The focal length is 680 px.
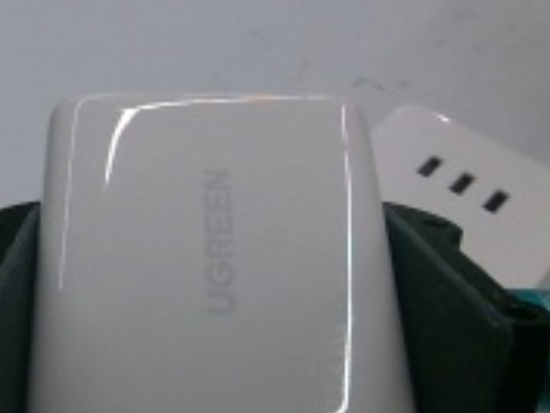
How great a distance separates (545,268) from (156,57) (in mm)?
222

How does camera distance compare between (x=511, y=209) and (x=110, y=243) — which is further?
(x=511, y=209)

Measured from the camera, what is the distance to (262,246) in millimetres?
91

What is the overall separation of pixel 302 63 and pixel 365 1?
7.0 cm

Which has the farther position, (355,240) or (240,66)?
(240,66)

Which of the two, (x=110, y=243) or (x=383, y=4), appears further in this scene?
(x=383, y=4)

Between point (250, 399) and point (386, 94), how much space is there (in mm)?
295

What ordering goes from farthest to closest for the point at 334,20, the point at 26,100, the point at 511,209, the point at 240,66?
the point at 334,20 > the point at 240,66 > the point at 26,100 > the point at 511,209

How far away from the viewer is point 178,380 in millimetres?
83

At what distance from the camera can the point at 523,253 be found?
0.26 meters

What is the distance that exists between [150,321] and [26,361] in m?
0.02

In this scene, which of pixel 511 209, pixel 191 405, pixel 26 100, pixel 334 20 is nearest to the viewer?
pixel 191 405

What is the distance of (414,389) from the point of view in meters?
0.09

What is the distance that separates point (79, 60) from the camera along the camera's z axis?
367 millimetres

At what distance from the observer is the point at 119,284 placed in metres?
0.09

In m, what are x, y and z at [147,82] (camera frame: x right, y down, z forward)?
(-0.068, -0.066, 0.357)

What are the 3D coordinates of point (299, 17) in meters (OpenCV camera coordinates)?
(0.012, -0.108, 0.403)

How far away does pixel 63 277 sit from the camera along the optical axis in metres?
0.09

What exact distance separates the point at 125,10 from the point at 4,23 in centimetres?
7.3

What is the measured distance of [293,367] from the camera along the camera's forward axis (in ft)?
0.28

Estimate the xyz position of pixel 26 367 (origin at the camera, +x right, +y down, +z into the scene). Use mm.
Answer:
(-33, 21, 84)

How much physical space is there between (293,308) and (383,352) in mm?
12

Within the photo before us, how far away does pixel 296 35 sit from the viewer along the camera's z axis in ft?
1.28
